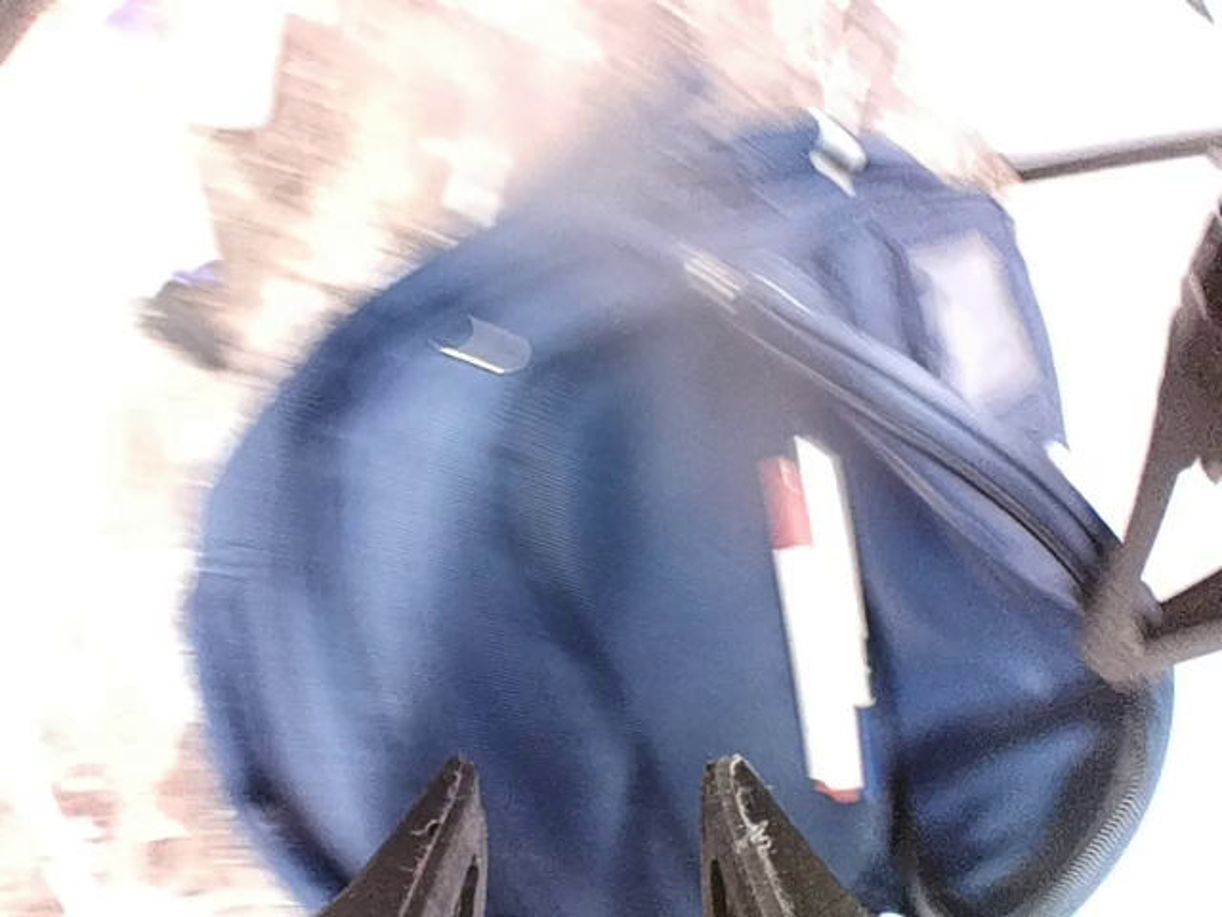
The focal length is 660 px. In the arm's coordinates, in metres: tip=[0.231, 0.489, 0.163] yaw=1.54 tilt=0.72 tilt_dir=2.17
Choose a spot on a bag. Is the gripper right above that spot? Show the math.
Bag: at (478, 631)
Going straight down, the gripper lands at: (445, 674)
Gap right in the image: about 0.009 m
Gap up in the image: about 0.009 m
Image right, in the arm's axes = (cos(yaw), sin(yaw)) = (cos(1.54), sin(1.54)) = (0.031, 1.000)
Image up, in the arm's axes = (-sin(yaw), cos(yaw)) = (-1.000, 0.031)
Move = gap right * image right + gap up * image up = 0.009 * (0.031, 1.000) + 0.009 * (-1.000, 0.031) = (-0.009, 0.009) m
New position = tip + move = (0.231, 0.489) + (-0.009, 0.009) = (0.222, 0.498) m
Distance to move = sqrt((-0.009)^2 + 0.009^2) = 0.013 m
Lined up (within 0.02 m)? 0.013 < 0.02, so yes
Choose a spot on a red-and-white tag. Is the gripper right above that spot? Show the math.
Red-and-white tag: at (821, 612)
Going straight down, the gripper lands at: (445, 674)
Gap right in the image: about 0.126 m
Gap up in the image: about -0.005 m (measured in the arm's xy plane; from this camera angle, the point appears above the landing spot)
Image right, in the arm's axes = (cos(yaw), sin(yaw)) = (cos(1.54), sin(1.54)) = (0.031, 1.000)
Image up, in the arm's axes = (-sin(yaw), cos(yaw)) = (-1.000, 0.031)
Move = gap right * image right + gap up * image up = 0.126 * (0.031, 1.000) + (-0.005) * (-1.000, 0.031) = (0.009, 0.126) m
New position = tip + move = (0.231, 0.489) + (0.009, 0.126) = (0.240, 0.615) m
Distance to move = sqrt(0.009^2 + 0.126^2) = 0.126 m
Lined up (within 0.02 m)? 0.126 >= 0.02, so no
